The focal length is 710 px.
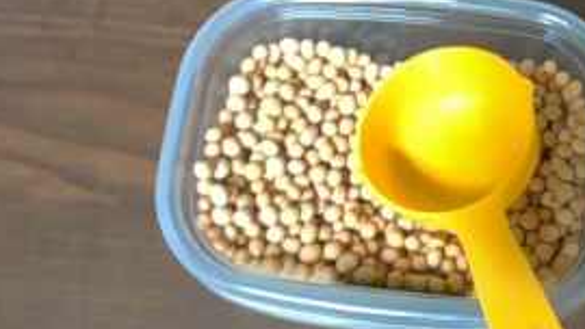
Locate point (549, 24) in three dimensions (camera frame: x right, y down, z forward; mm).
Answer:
(91, -50, 240)

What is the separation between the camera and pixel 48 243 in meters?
0.342

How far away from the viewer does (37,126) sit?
14.18 inches

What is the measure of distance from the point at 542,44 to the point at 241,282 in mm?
135

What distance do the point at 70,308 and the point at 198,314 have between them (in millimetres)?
58

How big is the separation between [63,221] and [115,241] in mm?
27

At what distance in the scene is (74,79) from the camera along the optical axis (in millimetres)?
363

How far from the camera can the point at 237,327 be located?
308mm

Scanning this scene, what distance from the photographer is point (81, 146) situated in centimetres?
35.1

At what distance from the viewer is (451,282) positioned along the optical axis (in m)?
0.239

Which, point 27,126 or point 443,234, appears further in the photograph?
point 27,126

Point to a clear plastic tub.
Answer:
(176, 163)

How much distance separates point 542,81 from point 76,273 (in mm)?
219

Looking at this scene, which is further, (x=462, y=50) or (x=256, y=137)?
(x=256, y=137)

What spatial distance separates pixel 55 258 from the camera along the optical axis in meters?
0.339

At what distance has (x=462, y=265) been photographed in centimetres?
24.1

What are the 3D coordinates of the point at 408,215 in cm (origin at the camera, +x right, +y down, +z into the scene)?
(4.0, 1.7, 23.6)

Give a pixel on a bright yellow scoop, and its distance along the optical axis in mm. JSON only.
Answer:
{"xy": [445, 137], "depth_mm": 259}

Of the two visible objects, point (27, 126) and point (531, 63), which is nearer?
point (531, 63)
